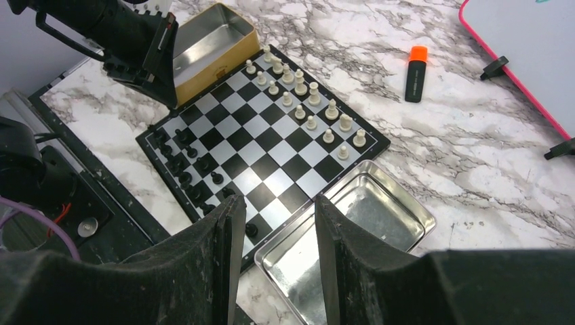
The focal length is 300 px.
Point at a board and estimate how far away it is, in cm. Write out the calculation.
Position in the image: (276, 162)
Endpoints: (183, 209), (325, 89)
Span in pixels = sqrt((325 - 183)^2 + (209 - 89)^2) = 186 px
True span: about 27.9 cm
Depth = focal length * true span / span in pixels = 300 * 27.9 / 186 = 45.0 cm
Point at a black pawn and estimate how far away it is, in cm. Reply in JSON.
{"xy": [216, 176], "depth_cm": 41.6}
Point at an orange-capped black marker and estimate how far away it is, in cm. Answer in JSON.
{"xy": [418, 57], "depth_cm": 47.5}
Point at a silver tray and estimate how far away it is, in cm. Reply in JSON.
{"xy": [368, 196], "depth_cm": 39.9}
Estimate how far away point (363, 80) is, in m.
0.487
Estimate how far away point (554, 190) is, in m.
0.376
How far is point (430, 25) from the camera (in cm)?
52.3
